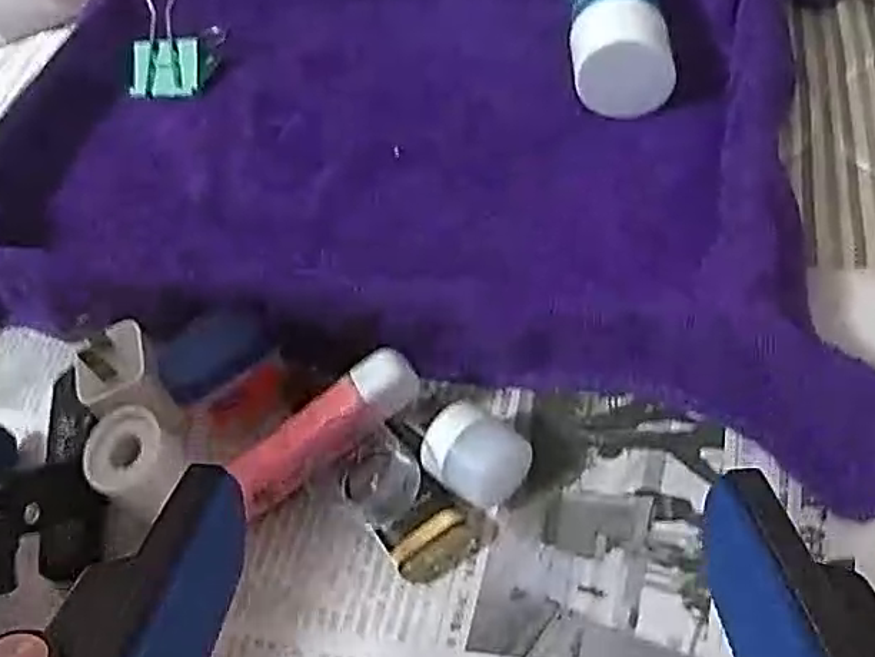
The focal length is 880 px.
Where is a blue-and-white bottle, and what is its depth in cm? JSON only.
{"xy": [618, 29], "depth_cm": 29.4}
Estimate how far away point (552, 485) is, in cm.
23.5
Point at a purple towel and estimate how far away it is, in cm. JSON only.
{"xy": [401, 172], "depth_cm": 32.3}
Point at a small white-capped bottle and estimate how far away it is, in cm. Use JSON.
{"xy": [475, 451], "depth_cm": 22.4}
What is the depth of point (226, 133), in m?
0.37
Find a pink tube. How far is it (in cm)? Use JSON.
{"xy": [315, 430], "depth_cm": 23.6}
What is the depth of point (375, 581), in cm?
22.7
